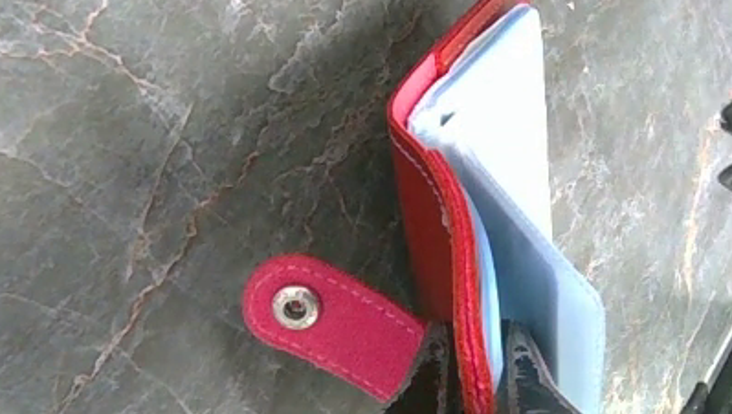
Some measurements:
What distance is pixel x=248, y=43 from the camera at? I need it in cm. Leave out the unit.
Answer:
17.4
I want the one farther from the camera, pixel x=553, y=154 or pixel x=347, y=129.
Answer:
pixel x=553, y=154
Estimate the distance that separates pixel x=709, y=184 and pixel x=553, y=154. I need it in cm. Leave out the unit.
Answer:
15.3
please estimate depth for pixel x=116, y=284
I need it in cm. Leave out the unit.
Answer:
15.7
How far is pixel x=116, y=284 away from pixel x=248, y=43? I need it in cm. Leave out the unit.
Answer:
5.6
